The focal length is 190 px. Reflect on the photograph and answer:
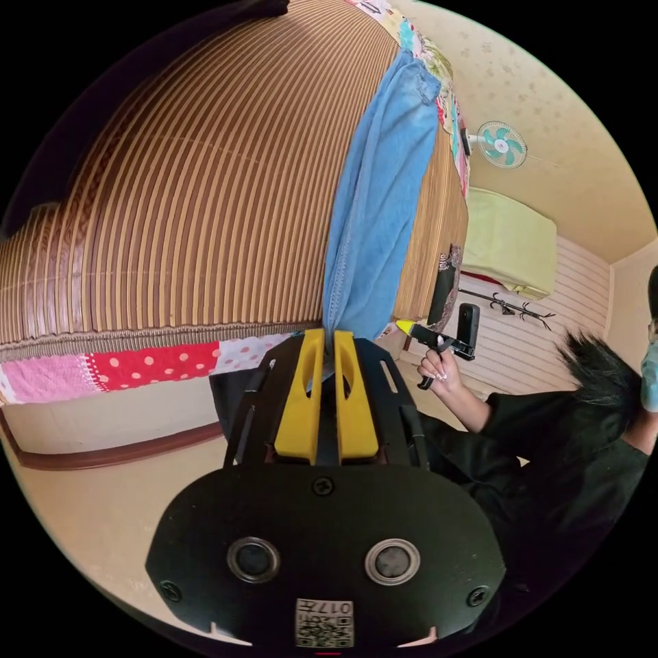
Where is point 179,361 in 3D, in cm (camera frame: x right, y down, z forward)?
(-15.2, 2.6, 15.3)

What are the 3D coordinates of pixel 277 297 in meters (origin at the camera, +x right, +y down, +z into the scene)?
(-0.064, -0.043, 0.210)

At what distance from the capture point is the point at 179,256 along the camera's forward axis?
0.119 m

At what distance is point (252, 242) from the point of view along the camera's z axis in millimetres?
165

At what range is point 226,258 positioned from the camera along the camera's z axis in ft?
0.500

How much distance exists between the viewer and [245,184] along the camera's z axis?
0.441 feet

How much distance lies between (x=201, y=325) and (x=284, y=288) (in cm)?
10.0

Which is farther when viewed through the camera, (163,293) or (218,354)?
(218,354)

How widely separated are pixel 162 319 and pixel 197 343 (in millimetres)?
43

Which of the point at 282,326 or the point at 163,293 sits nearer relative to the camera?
the point at 163,293

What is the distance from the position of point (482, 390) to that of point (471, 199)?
8.032 ft

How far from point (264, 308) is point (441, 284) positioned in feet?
3.172

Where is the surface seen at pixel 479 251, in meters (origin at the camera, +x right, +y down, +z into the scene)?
(1.626, -0.934, 1.662)

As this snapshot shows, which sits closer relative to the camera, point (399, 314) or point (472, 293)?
point (399, 314)

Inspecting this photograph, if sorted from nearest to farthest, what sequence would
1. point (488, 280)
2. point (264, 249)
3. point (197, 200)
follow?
1. point (197, 200)
2. point (264, 249)
3. point (488, 280)

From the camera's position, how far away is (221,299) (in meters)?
0.162

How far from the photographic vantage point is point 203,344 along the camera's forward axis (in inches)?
6.40

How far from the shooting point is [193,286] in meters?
0.138

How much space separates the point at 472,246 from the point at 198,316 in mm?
2485

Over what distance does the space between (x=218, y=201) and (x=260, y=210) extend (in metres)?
0.044

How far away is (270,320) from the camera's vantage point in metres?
0.214

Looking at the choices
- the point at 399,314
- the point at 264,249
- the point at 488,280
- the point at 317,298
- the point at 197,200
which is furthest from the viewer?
the point at 488,280

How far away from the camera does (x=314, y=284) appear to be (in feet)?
0.819
